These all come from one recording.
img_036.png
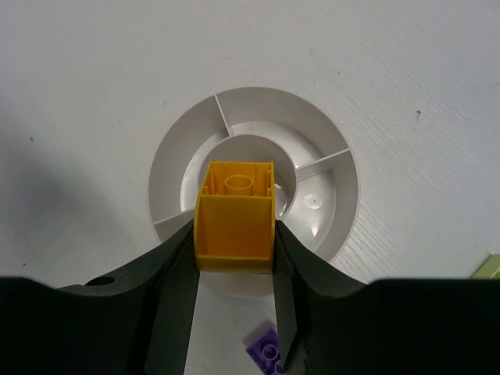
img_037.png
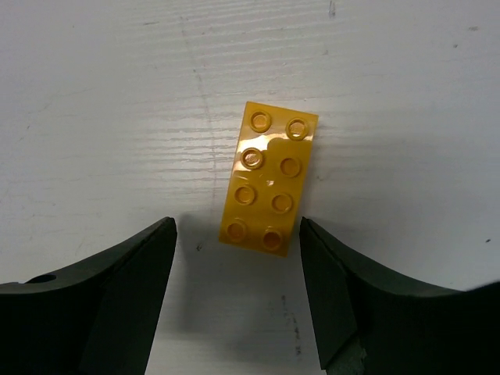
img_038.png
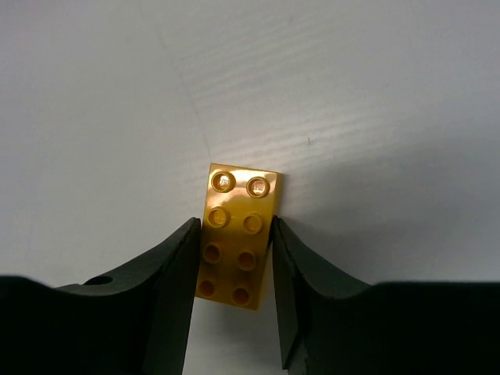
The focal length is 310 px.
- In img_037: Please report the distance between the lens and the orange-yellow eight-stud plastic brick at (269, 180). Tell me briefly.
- Its depth is about 135 mm.
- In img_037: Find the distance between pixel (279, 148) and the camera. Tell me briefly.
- Looks like 133 mm.
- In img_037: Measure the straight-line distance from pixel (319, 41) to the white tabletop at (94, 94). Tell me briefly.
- approx 117 mm
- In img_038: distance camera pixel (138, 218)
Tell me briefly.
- Its depth is about 169 mm.
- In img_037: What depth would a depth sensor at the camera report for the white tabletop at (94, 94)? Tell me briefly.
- Maybe 159 mm.
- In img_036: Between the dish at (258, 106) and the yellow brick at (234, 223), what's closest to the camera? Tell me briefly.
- It looks like the yellow brick is nearer.
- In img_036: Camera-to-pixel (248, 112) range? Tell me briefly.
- About 261 mm from the camera.
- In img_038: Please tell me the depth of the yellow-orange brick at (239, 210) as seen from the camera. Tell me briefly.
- That's 139 mm.
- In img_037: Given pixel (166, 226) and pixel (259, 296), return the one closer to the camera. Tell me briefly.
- Should be pixel (166, 226).
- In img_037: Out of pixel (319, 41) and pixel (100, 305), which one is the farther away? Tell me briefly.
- It's pixel (319, 41).
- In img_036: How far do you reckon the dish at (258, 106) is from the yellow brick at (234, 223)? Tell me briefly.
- 150 mm or so.
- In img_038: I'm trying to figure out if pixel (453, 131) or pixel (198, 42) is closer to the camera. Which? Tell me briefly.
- It's pixel (453, 131).
